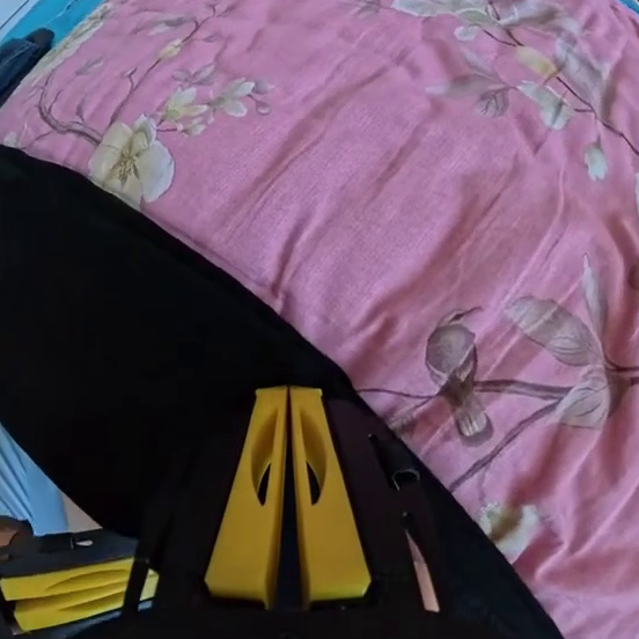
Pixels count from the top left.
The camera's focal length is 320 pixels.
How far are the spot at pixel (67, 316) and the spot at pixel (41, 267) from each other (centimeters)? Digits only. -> 5.3
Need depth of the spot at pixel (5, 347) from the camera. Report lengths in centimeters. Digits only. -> 18.4
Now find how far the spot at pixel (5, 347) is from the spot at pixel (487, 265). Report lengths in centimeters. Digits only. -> 33.7
